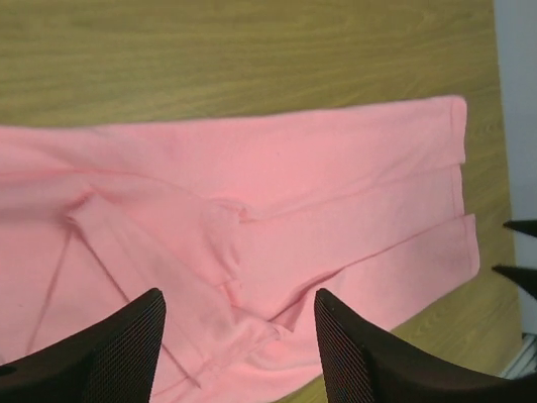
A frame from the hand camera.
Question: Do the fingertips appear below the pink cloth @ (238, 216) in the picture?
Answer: Yes.

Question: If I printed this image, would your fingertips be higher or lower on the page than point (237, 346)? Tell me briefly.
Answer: The fingertips are higher in the image.

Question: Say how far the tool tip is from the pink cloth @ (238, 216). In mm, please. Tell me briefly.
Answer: Approximately 174 millimetres.

